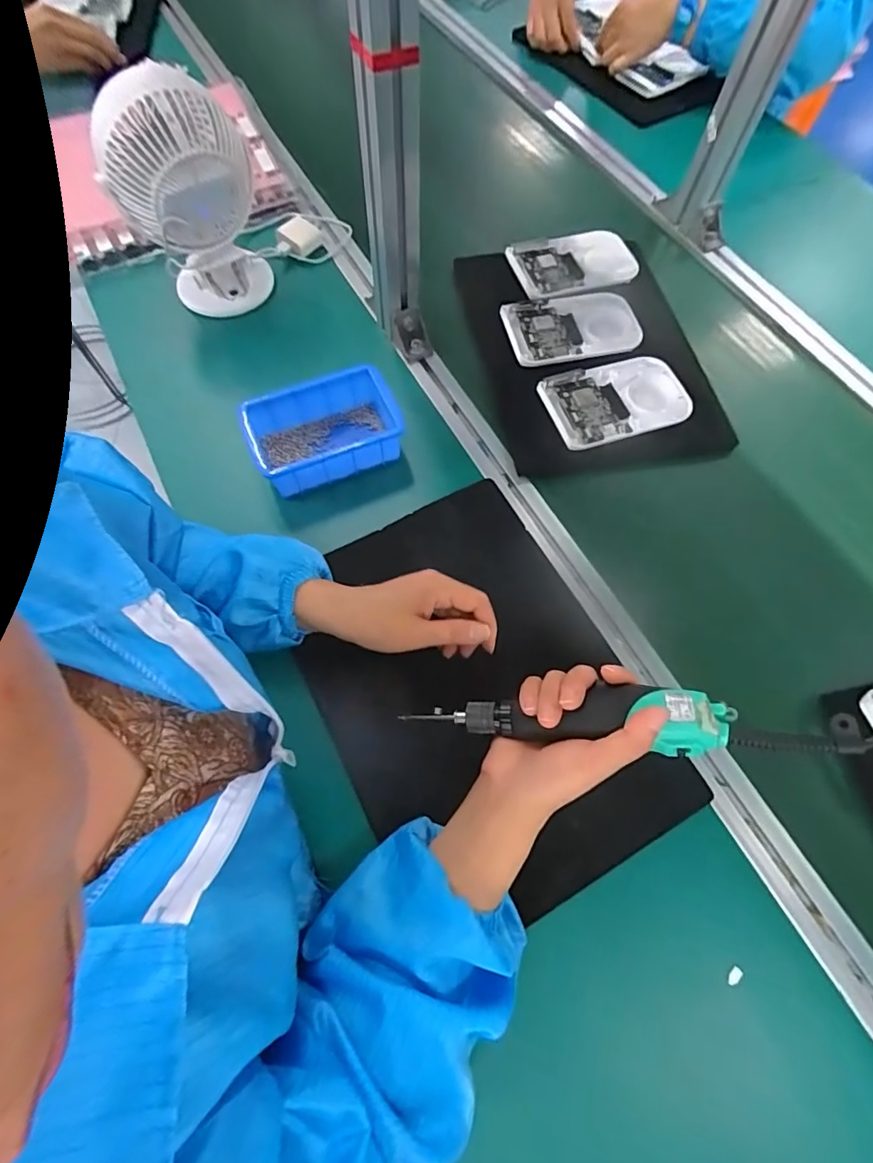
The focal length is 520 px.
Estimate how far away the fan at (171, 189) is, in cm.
56.6
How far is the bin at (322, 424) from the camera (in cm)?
53.9
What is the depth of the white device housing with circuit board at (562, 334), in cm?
61.4
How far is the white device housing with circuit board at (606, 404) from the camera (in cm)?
57.2
